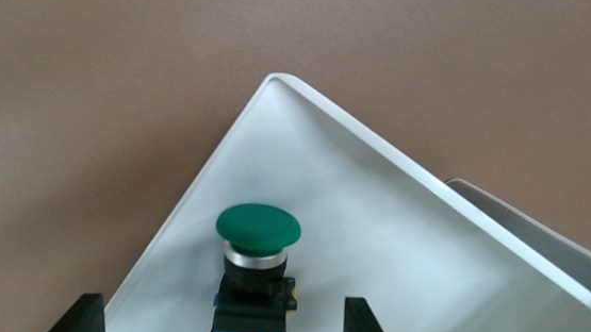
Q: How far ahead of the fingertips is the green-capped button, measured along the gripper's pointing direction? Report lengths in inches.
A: Approximately 1.3 inches.
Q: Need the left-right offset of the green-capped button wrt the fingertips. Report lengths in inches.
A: About 0.5 inches to the right, I think.
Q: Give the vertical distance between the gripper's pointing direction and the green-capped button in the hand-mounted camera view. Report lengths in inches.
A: Move 0.9 inches up.
